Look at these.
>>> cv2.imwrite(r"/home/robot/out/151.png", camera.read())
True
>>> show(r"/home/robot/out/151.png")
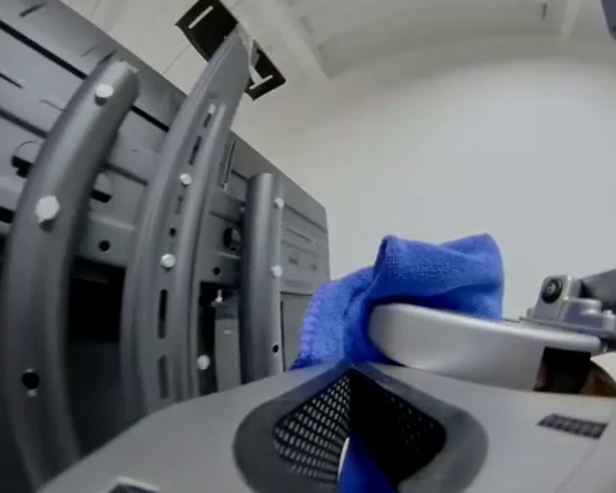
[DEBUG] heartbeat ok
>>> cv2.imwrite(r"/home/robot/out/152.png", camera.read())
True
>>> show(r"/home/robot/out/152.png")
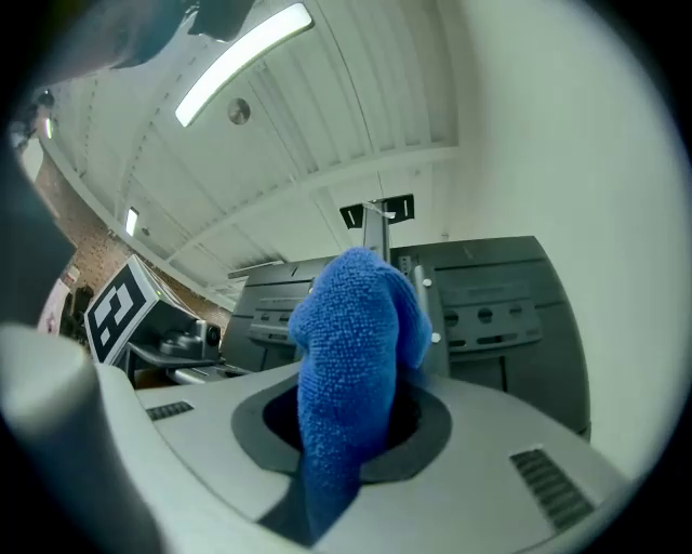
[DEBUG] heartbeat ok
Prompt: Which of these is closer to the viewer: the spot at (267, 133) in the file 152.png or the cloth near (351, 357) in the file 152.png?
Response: The cloth near (351, 357) in the file 152.png

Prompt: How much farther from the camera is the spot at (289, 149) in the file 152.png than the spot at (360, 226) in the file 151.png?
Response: 347 mm

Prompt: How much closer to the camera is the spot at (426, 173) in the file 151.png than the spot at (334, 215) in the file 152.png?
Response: 1053 mm

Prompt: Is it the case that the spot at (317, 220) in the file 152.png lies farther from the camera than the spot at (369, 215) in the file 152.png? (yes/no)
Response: Yes

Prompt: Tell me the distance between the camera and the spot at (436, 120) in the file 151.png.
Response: 769 mm

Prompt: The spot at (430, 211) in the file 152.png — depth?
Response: 1584 mm

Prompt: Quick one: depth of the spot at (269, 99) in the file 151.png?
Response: 1498 mm

